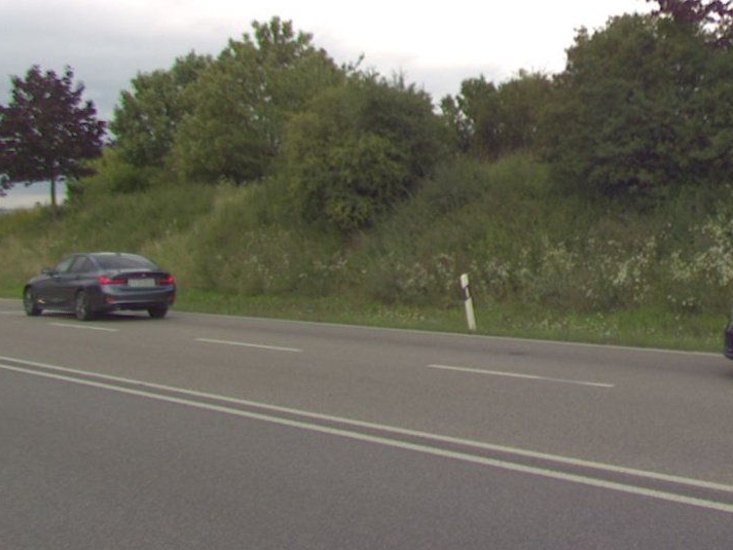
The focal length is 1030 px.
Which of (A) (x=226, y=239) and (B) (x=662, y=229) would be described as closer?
(B) (x=662, y=229)

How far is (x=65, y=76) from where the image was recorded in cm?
5507

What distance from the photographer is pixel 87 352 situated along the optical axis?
16.7m

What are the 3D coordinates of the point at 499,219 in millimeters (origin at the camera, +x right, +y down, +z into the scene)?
(3375, -1357, 25793)

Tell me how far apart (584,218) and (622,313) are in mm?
4643

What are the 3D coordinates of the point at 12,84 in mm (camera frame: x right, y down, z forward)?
(-17096, -9236, 54776)

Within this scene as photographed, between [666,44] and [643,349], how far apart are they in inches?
356

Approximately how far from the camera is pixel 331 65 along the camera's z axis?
51692 mm

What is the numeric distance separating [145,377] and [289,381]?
1919 millimetres

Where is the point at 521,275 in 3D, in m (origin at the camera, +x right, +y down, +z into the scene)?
(3.30, 0.01, 21.58)

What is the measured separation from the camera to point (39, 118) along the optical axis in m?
52.9

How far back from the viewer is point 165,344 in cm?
1783

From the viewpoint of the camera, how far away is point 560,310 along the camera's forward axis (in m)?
20.5

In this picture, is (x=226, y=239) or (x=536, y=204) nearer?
(x=536, y=204)

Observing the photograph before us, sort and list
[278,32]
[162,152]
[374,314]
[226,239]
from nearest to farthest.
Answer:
1. [374,314]
2. [226,239]
3. [278,32]
4. [162,152]

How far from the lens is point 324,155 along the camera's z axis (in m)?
30.5

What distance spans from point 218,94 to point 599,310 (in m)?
31.8

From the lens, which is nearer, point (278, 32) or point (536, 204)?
point (536, 204)

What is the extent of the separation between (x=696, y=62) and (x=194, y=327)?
39.6 ft

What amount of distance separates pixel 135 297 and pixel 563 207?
32.8 ft

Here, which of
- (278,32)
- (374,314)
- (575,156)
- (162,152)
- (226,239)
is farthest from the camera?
(162,152)

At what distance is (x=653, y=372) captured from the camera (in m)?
12.3

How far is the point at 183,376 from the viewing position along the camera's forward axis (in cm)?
1305
